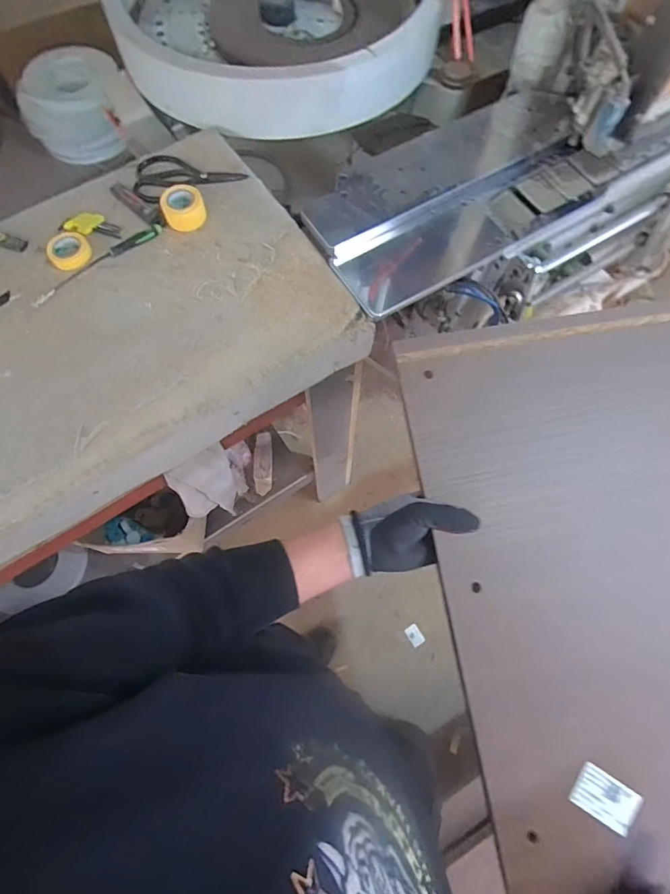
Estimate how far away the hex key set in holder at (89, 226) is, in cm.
75.9
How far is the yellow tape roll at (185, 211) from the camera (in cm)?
74.8
